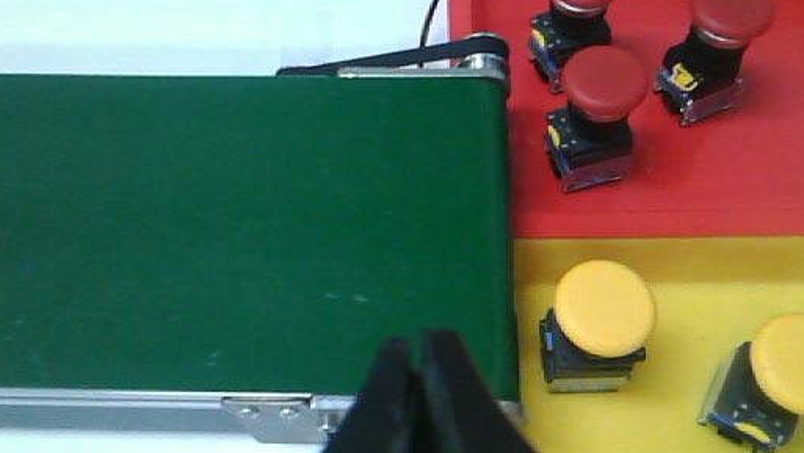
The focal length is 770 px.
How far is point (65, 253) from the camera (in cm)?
31.7
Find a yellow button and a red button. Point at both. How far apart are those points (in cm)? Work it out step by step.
Yellow button: pixel (602, 304), depth ≈ 29.0 cm
Red button: pixel (607, 85), depth ≈ 33.9 cm
Difference across the image ≈ 9.0 cm
Depth difference = 33.9 − 29.0 = 4.9 cm
Distance = √(difference across the image² + depth difference²) = √(9.0² + 4.9²) = 10.2 cm
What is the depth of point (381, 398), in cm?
9.2
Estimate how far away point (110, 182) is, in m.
0.332
